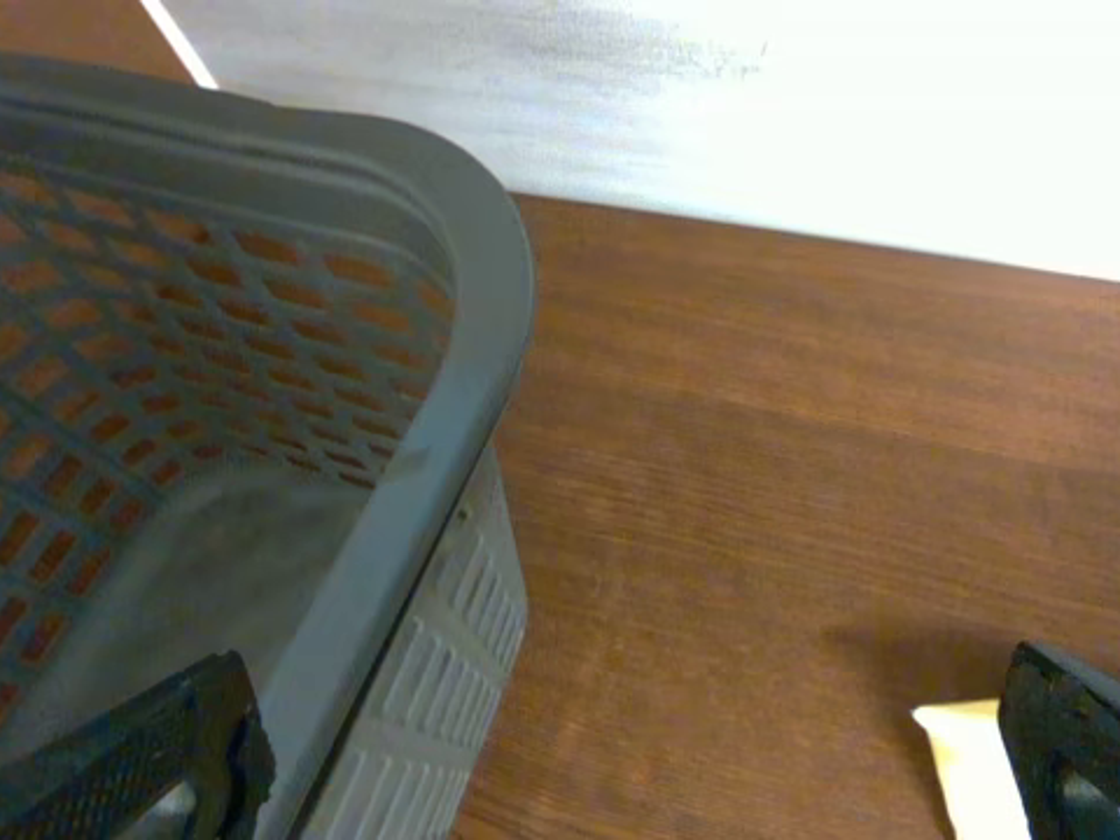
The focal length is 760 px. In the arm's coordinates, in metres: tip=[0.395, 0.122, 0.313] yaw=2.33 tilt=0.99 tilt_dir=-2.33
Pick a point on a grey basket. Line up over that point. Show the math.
Grey basket: at (208, 276)
Where the gripper would land: (678, 818)
Offset right in the picture ~ -0.180 m
Offset up in the picture ~ 0.182 m
Picture right, in the arm's axes = (cos(yaw), sin(yaw)) = (cos(2.33), sin(2.33)) = (-0.688, 0.725)
Picture up, in the arm's axes = (-sin(yaw), cos(yaw)) = (-0.725, -0.688)
Move = offset right * picture right + offset up * picture up = -0.180 * (-0.688, 0.725) + 0.182 * (-0.725, -0.688) = (-0.008, -0.256) m
Target = tip + move = (0.395, 0.122) + (-0.008, -0.256) = (0.387, -0.134) m
Length of the move = sqrt((-0.008)**2 + (-0.256)**2) = 0.256 m
Lined up before the move (within 0.02 m)? 0.256 >= 0.02, so no
